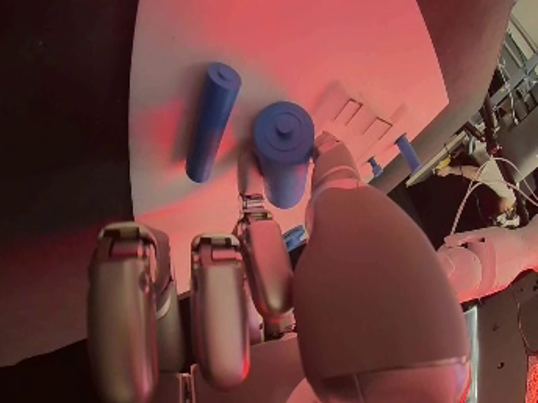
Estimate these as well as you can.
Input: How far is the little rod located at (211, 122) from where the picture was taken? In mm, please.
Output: Maybe 77 mm.
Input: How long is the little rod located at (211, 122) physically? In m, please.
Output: 0.05 m.
